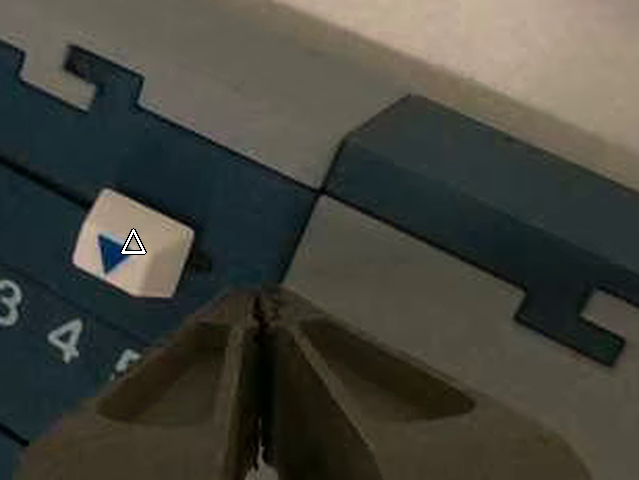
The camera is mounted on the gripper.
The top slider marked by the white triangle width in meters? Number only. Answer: 0.020
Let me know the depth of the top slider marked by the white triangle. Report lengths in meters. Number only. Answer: 0.151
